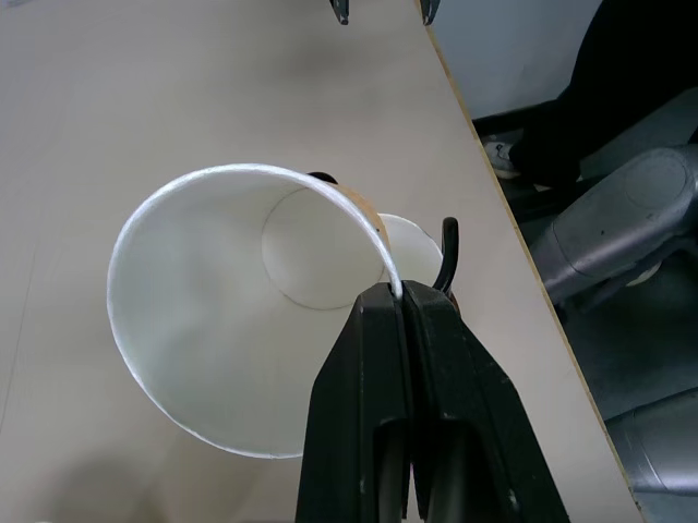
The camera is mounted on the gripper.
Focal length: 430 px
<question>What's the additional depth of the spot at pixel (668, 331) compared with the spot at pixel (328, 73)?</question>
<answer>554 millimeters</answer>
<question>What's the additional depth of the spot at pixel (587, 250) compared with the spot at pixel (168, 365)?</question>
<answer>352 millimeters</answer>
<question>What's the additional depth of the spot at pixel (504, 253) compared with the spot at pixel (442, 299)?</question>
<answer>227 millimeters</answer>
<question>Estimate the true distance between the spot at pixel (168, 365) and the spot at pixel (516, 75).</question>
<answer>1002 millimeters</answer>
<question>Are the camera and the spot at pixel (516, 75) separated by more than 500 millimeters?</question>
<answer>yes</answer>
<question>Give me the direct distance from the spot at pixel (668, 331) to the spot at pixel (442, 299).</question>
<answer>1142 millimeters</answer>
